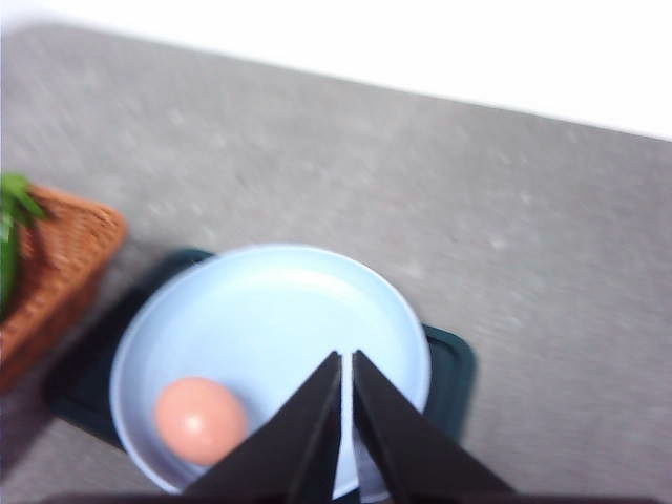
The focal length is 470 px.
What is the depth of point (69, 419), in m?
0.30
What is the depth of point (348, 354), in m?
0.34
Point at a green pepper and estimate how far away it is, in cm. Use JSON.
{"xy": [19, 207], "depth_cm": 37.1}
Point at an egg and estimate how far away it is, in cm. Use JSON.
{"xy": [200, 417], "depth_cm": 26.1}
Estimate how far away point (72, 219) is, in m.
0.38
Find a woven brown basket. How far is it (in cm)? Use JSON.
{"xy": [68, 249], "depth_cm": 38.5}
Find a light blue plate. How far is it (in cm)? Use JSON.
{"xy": [255, 315], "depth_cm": 36.3}
